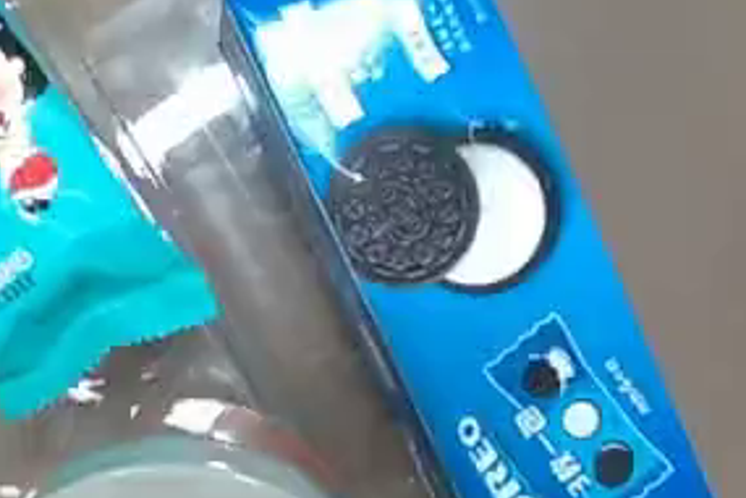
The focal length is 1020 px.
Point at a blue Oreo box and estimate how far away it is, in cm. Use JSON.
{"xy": [373, 53], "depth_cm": 24.9}
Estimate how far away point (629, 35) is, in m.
0.333
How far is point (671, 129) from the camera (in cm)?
33.7
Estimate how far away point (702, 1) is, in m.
0.333
